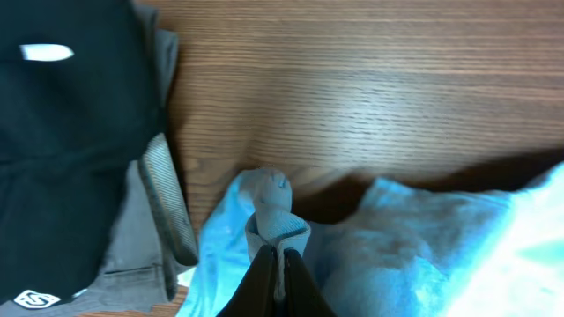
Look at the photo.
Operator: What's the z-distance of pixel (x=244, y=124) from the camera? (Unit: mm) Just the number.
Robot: 271
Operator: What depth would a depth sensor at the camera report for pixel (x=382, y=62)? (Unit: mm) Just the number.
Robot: 254
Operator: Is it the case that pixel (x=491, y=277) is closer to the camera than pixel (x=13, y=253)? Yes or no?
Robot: No
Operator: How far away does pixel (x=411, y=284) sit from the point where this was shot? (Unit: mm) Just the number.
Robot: 189
